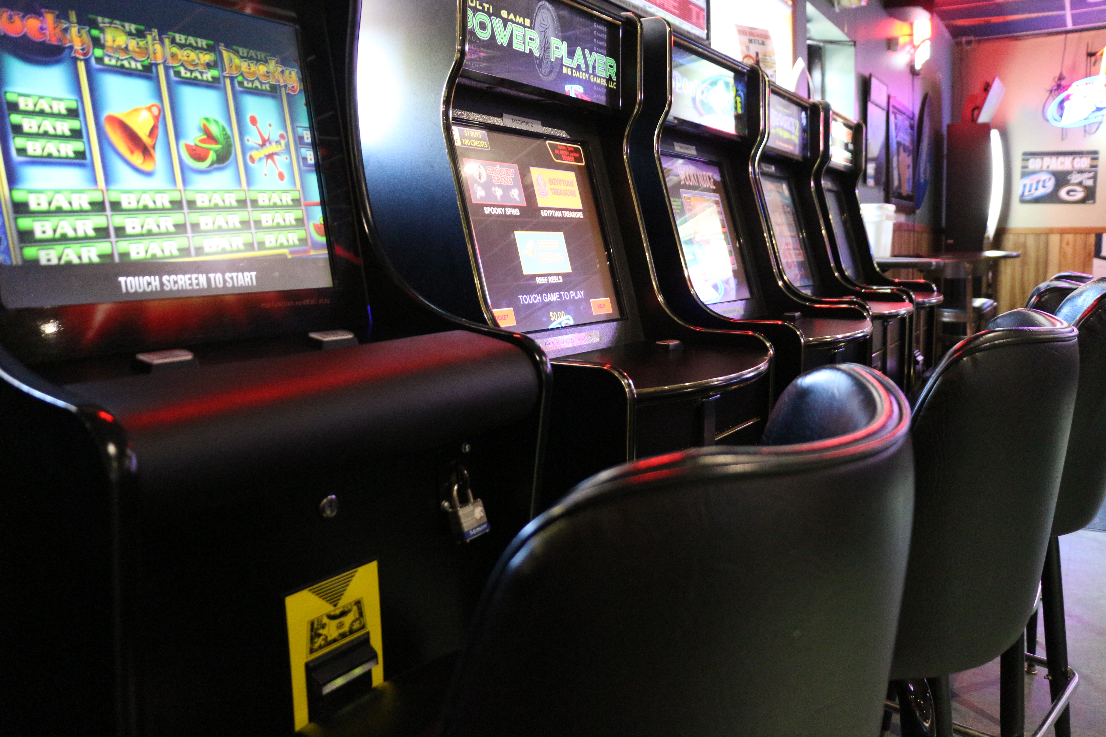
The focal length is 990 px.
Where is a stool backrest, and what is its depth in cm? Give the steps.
Pixel: (984, 492)
Endpoints: (941, 674), (1028, 309)
Size in pixels = sqrt((1028 - 941)^2 + (674 - 309)^2) = 375 px
True size ≈ 39.1 cm
Depth = focal length * true size / size in pixels = 990 * 39.1 / 375 = 103.2 cm
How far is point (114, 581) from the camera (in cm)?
85.5
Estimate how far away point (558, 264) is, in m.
1.721
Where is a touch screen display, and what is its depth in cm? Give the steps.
Pixel: (535, 230)
Endpoints: (496, 130), (573, 323)
Size in pixels = sqrt((573 - 496)^2 + (323 - 130)^2) = 208 px
True size ≈ 35.3 cm
Depth = focal length * true size / size in pixels = 990 * 35.3 / 208 = 168.0 cm
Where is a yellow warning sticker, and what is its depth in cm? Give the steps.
Pixel: (333, 633)
Endpoints: (300, 728), (364, 565)
Size in pixels = sqrt((364 - 300)^2 + (728 - 565)^2) = 175 px
True size ≈ 20.1 cm
Depth = focal length * true size / size in pixels = 990 * 20.1 / 175 = 113.7 cm
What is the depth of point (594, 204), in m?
1.849
